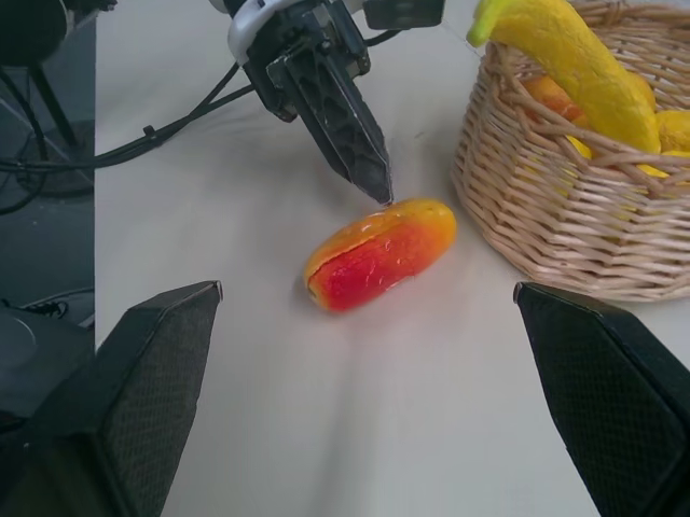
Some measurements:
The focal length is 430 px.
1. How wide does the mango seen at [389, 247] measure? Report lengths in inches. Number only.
1.6
